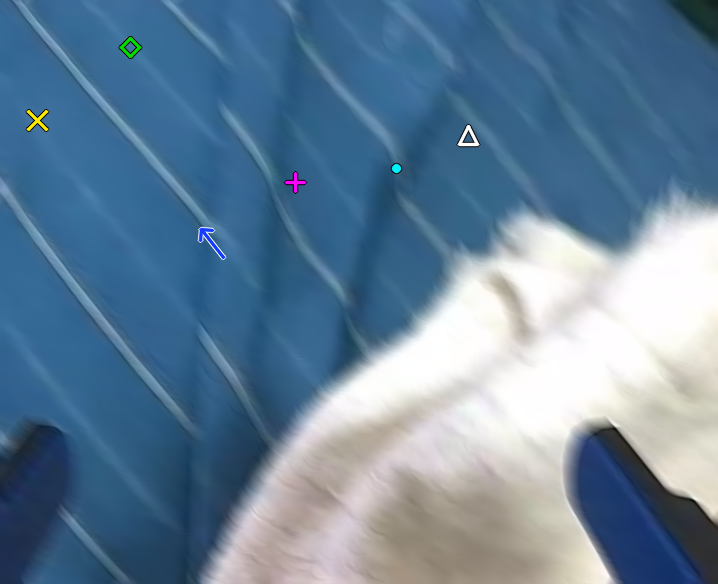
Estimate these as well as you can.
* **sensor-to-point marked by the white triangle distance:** 30.7 centimeters
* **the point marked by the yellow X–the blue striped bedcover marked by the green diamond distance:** 5.7 centimeters
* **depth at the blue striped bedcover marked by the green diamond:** 26.3 centimeters
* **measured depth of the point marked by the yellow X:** 24.3 centimeters
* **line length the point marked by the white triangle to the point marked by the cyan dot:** 4.8 centimeters
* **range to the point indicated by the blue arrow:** 25.3 centimeters
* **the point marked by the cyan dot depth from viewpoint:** 28.7 centimeters
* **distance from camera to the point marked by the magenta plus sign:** 27.0 centimeters
